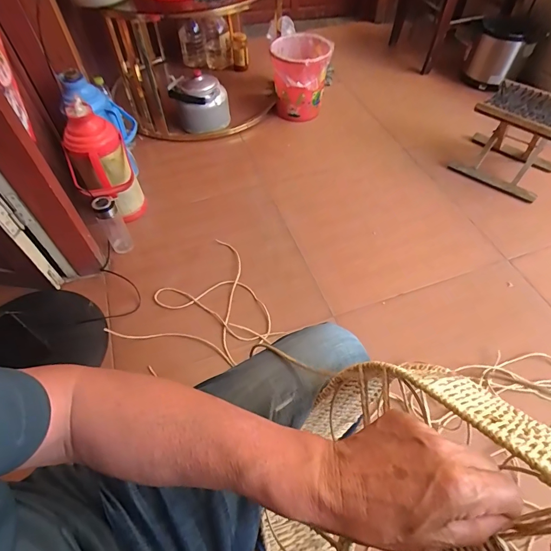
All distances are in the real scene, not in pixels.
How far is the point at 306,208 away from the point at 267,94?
30.38 inches

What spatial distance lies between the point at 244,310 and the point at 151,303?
0.867 feet

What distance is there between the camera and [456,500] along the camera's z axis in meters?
0.23

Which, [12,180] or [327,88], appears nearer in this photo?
[12,180]

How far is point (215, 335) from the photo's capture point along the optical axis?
3.228 ft

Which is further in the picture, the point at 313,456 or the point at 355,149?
the point at 355,149

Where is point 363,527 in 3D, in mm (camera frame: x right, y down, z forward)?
(59, 169, 243)

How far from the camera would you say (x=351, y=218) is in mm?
1222

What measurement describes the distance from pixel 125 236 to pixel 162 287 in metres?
0.23

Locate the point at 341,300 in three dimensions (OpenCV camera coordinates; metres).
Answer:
(0.190, 0.072, 1.042)

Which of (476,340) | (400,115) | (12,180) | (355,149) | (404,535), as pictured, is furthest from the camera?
(400,115)

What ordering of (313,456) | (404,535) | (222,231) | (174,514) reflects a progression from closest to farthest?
(404,535) < (313,456) < (174,514) < (222,231)

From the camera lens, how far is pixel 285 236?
119.3 centimetres

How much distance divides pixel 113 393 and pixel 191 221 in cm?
98.2

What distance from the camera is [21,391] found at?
286 mm

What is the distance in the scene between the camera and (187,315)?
1.01 metres

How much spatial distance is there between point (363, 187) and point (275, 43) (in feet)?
2.23

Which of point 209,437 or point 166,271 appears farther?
point 166,271

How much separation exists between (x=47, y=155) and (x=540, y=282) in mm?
1494

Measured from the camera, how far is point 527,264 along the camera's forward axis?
1.10 m

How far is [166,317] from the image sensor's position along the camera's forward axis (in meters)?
1.01

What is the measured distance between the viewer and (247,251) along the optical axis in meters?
1.18

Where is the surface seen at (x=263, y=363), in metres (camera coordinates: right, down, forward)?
(-0.015, 0.108, 0.448)
